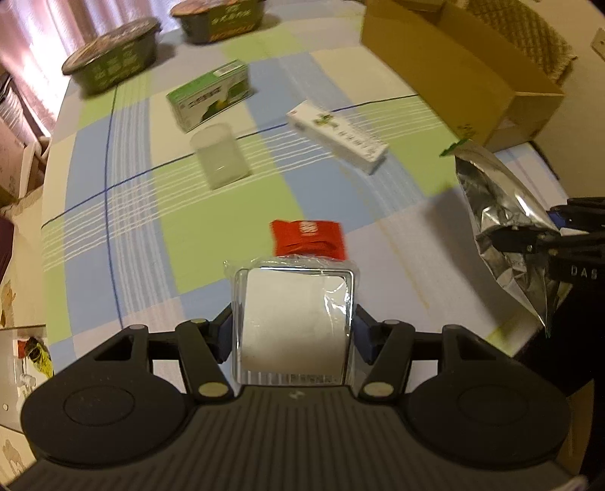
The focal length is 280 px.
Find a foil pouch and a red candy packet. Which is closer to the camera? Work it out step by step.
Foil pouch: at (503, 223), depth: about 17.4 cm
Red candy packet: at (308, 238), depth: about 26.4 cm
Comparison: 17.4 < 26.4
Closer to the camera: foil pouch
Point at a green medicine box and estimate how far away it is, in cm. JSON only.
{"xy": [210, 98], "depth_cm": 32.9}
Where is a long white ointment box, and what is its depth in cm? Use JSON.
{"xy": [337, 136], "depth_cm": 31.1}
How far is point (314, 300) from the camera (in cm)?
13.7
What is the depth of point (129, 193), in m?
0.304
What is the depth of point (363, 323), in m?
0.119
